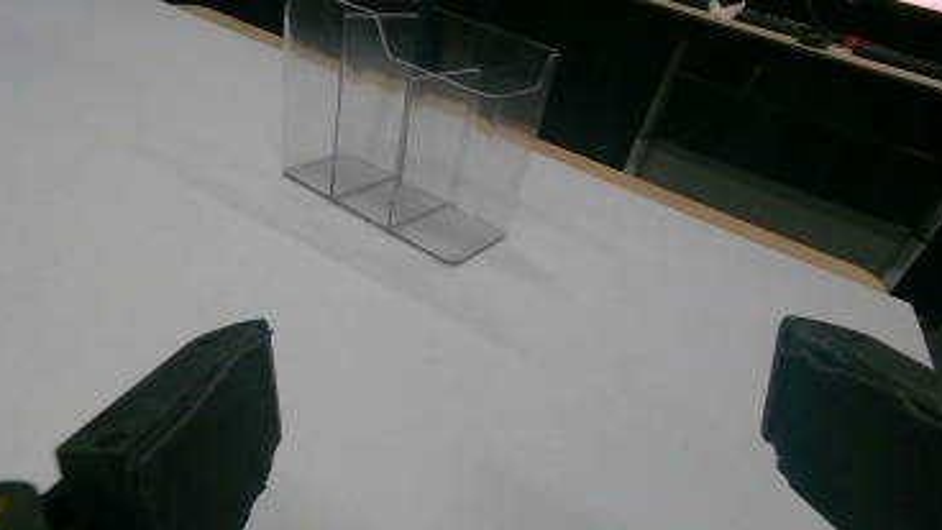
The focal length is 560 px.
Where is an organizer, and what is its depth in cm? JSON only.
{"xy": [418, 90], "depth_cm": 24.8}
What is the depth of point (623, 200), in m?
0.412
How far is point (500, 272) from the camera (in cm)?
29.0
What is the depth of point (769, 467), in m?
0.219
